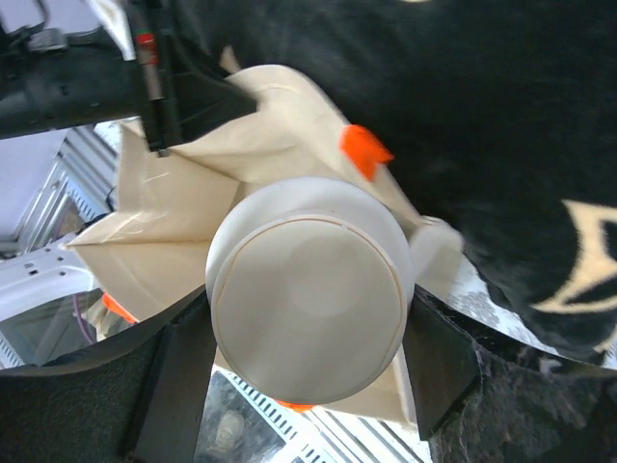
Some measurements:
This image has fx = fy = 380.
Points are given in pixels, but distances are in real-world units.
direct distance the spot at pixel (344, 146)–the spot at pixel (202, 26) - 20.2 centimeters
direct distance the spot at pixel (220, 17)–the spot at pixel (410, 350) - 33.4 centimeters
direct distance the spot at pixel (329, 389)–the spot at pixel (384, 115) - 22.4 centimeters
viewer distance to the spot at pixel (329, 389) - 10.7 centimeters
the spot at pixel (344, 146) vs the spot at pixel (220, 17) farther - The spot at pixel (220, 17)
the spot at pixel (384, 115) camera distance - 28.1 centimeters
